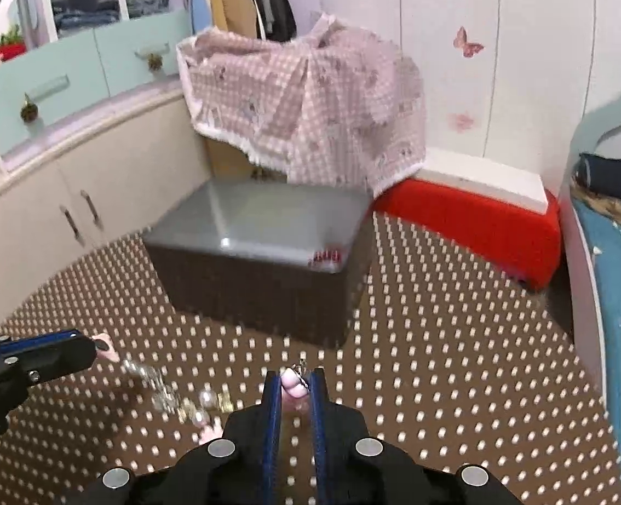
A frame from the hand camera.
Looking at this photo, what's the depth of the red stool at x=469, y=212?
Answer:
115.5 cm
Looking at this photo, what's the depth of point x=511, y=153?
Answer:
125.6 cm
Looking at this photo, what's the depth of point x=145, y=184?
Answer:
92.0 cm
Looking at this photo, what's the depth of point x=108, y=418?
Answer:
17.7 cm
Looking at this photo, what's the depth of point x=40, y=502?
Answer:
11.9 cm
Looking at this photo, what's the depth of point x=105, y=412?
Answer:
18.1 cm
